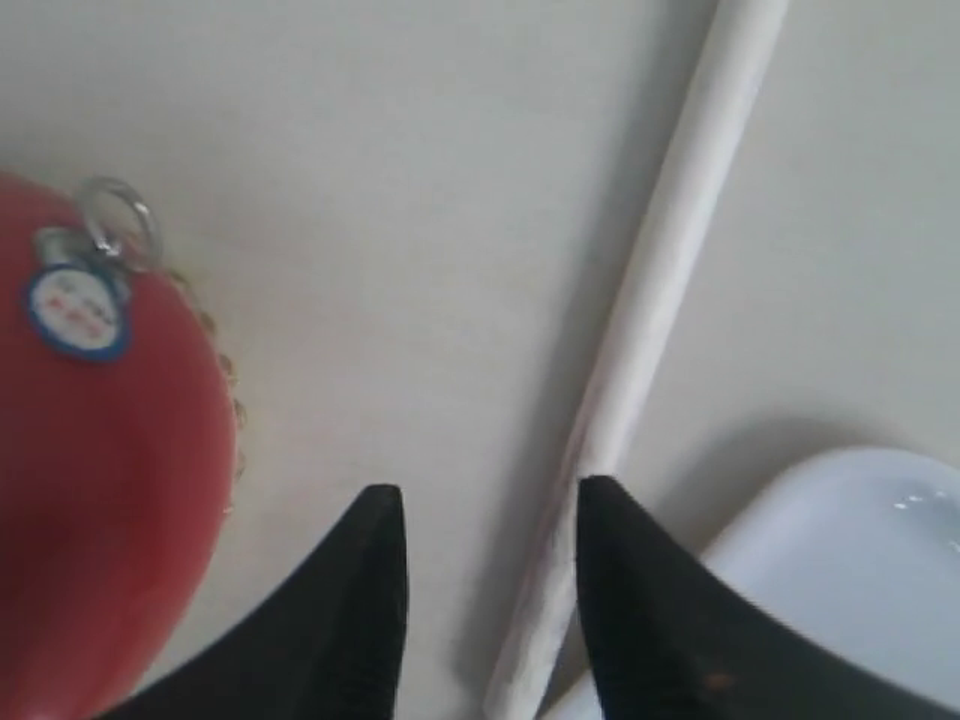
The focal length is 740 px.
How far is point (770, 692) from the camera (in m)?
0.063
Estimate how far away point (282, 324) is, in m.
0.191
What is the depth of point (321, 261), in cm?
18.7
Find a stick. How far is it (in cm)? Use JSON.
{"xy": [744, 29], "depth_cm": 16.7}
